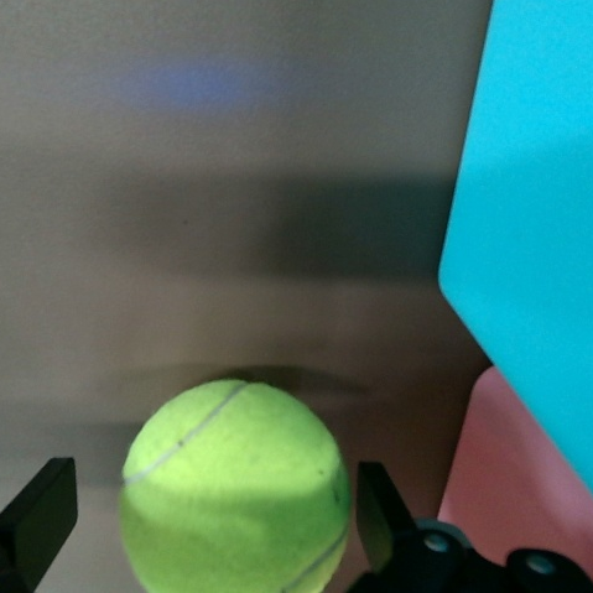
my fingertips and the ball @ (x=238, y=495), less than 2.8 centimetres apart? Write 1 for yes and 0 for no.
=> 0
